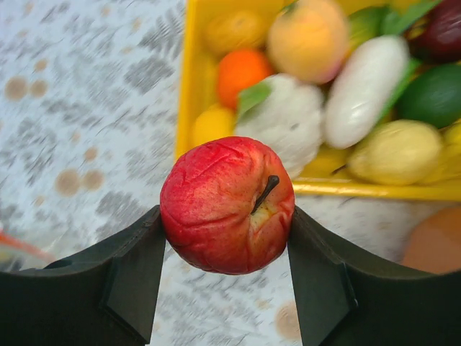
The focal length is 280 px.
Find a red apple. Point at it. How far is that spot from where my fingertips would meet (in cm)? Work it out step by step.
Where the fingertips would meet: at (228, 212), depth ≈ 14.9 cm
Red apple: at (227, 194), depth ≈ 11.9 cm
Ahead = object depth - fingertip depth = 11.9 - 14.9 = -3.0 cm
Right of the fingertips ≈ 0.0 cm
Down from the fingertips ≈ -1.1 cm
Distance = sqrt(ahead^2 + right^2 + down^2) = sqrt((-3.0)^2 + 0.0^2 + (-1.1)^2) = 3.2 cm
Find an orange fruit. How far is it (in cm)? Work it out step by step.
Position in the image: (243, 68)
Edges: (217, 95), (261, 52)
Size in pixels = sqrt((261 - 217)^2 + (95 - 52)^2) = 62 px
Real size ≈ 6.9 cm
Distance = focal length * real size / size in pixels = 280 * 6.9 / 62 = 31.2 cm
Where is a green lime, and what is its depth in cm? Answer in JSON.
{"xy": [431, 99], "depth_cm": 30.1}
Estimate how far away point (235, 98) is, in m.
0.323
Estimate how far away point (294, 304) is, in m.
0.351
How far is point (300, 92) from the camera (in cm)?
29.2
